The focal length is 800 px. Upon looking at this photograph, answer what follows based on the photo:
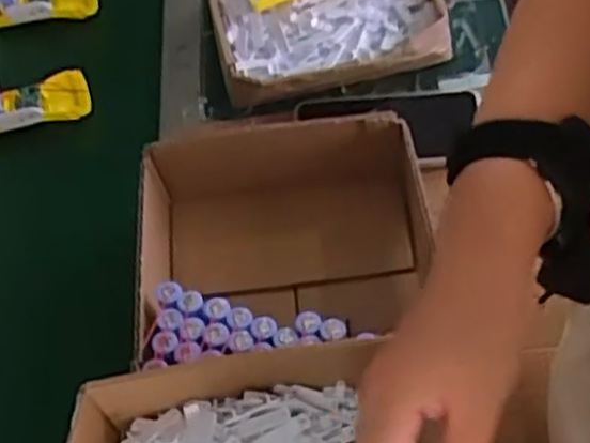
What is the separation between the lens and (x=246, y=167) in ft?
2.170

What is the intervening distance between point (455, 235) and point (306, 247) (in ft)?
0.980

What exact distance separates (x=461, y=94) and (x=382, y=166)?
0.120m

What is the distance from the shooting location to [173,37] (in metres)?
0.824

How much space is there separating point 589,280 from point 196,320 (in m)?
0.276

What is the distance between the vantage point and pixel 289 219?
2.198 ft

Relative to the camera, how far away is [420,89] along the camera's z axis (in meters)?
0.726

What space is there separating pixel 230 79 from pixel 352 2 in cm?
13.6

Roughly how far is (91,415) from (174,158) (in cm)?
25.2

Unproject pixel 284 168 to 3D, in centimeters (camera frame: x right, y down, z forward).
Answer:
(-0.6, -4.2, 66.4)

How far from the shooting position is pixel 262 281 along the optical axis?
0.639 meters

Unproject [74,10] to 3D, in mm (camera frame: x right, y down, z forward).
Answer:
(-223, -212, 862)

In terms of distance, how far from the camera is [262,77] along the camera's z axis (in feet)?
2.373

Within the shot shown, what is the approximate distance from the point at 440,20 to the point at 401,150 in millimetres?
142

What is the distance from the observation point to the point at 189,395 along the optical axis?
0.483 metres

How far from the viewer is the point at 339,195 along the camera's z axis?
0.674 m

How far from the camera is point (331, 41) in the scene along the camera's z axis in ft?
2.406

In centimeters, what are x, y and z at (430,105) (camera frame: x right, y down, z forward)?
(12.3, -10.2, 72.3)
